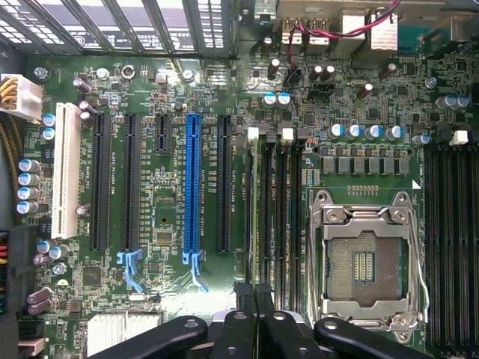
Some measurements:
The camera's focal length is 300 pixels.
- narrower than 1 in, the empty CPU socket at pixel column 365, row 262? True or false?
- False
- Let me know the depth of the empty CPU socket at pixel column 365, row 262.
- Approximately 20.1 cm
